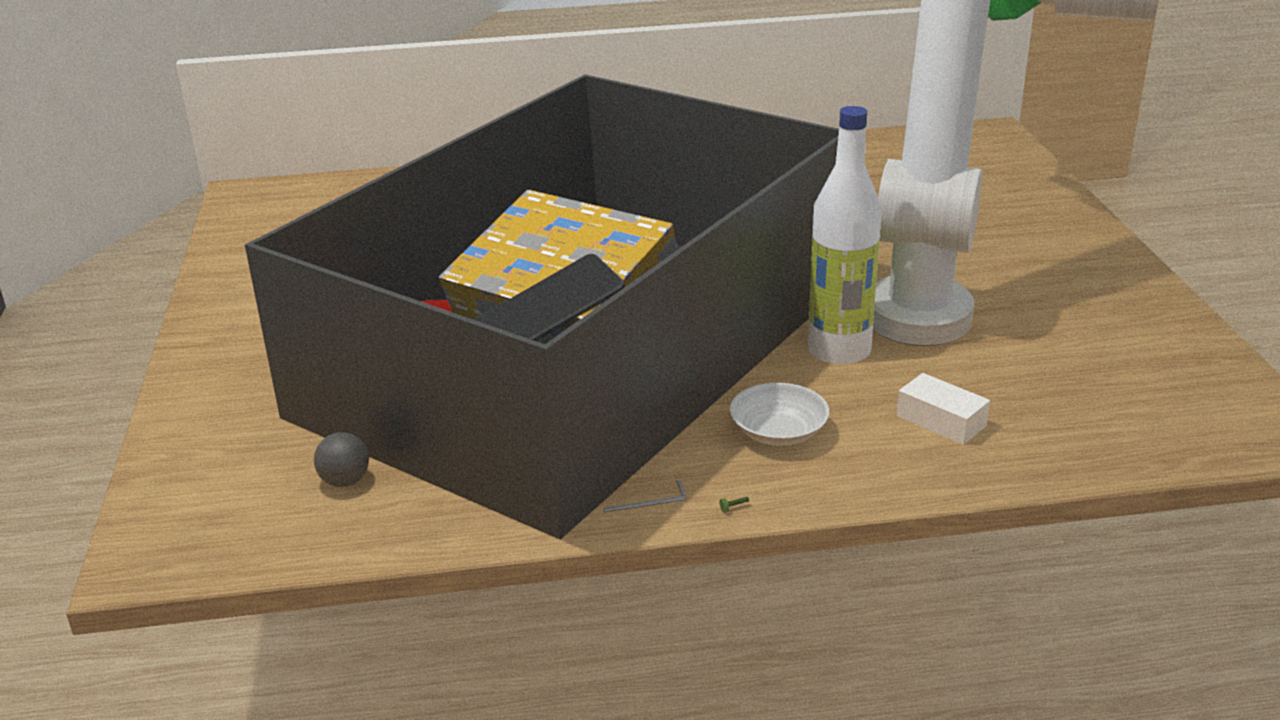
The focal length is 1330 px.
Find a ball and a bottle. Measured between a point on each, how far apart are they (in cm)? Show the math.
Ball: at (341, 459), depth ≈ 136.5 cm
Bottle: at (845, 251), depth ≈ 150.1 cm
Offset in the image plane ≈ 58.1 cm
Depth offset = 150.1 − 136.5 = 13.6 cm
Straight-line distance = √(offset in the image plane² + depth offset²) = √(58.1² + 13.6²) = 59.7 cm
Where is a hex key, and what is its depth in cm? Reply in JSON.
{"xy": [651, 502], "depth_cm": 135.6}
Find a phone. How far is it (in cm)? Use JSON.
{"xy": [556, 299], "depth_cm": 136.7}
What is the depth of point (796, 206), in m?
1.55
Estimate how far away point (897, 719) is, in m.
2.26
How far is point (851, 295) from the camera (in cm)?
153.1
